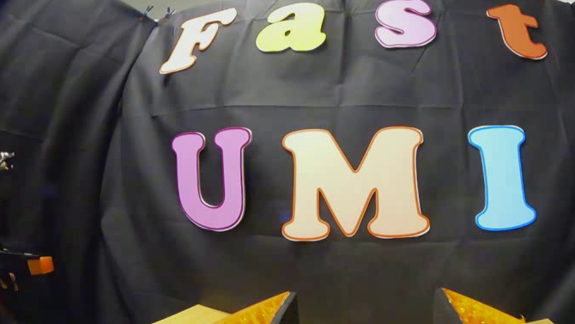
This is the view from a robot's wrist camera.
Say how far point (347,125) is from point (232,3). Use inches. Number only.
31.7
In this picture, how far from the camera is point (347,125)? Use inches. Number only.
27.4
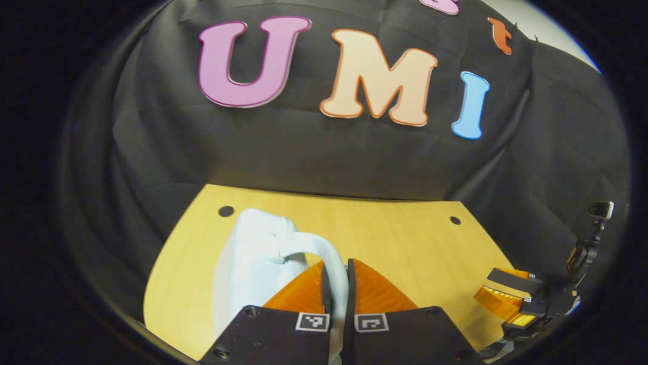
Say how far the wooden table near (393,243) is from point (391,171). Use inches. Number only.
10.5
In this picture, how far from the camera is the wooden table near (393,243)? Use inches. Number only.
19.9
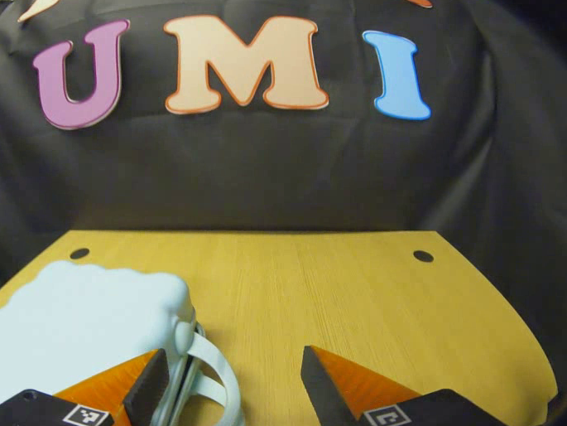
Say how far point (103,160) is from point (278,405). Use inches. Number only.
26.2
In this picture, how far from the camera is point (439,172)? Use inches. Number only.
26.1
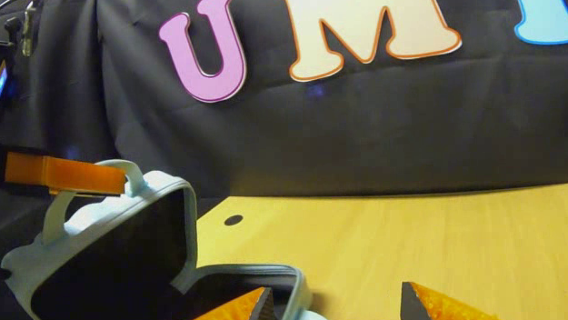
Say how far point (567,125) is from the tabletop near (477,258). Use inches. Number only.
15.4
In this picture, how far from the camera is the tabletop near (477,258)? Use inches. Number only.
14.7
